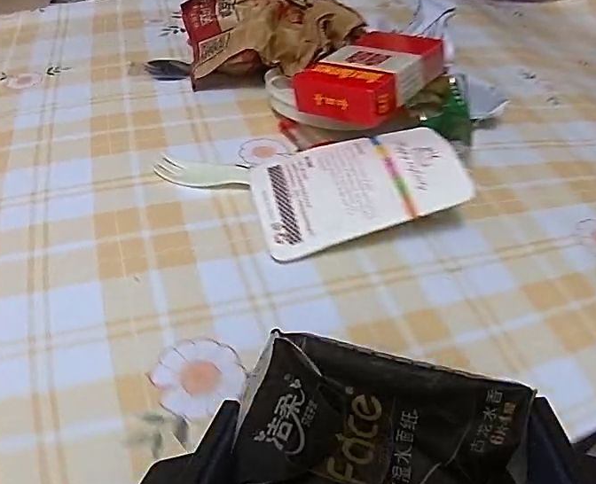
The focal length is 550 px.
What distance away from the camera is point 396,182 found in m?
0.281

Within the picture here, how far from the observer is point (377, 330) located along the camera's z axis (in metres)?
0.250

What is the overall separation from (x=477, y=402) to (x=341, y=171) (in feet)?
0.659

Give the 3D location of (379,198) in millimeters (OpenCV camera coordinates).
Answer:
(41, -23, 278)

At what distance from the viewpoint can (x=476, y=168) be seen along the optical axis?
1.186ft

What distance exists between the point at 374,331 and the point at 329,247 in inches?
2.27

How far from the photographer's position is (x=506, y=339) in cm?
25.3

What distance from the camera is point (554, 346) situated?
9.96 inches

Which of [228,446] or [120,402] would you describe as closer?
[228,446]

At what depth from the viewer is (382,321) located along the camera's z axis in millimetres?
254

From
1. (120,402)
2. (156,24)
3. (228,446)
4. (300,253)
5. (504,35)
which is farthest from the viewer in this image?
(504,35)

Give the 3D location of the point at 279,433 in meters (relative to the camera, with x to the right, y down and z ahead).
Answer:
(-0.004, 0.038, 0.106)

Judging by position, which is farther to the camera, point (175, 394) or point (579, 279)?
point (579, 279)

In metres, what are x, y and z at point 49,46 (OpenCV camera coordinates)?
(-0.230, -0.175, 0.437)

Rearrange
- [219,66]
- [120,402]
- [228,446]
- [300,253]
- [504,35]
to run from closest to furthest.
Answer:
[228,446], [120,402], [300,253], [219,66], [504,35]

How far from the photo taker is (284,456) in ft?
0.334

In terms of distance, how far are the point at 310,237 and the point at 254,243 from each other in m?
0.031

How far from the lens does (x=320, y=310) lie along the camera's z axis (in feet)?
0.836

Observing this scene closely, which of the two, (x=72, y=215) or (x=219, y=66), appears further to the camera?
(x=219, y=66)

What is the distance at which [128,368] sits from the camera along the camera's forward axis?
0.725 ft

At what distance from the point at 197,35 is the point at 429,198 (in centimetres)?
23.8
